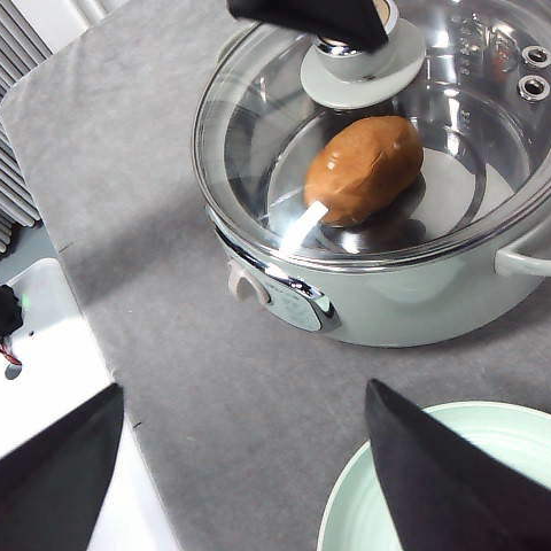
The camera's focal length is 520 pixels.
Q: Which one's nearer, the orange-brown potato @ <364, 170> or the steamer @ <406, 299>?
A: The closer one is the steamer.
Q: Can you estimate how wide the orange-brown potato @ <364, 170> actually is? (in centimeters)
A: Close to 8.1 centimeters.
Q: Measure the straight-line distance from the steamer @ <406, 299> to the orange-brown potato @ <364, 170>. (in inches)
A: Close to 3.8 inches.
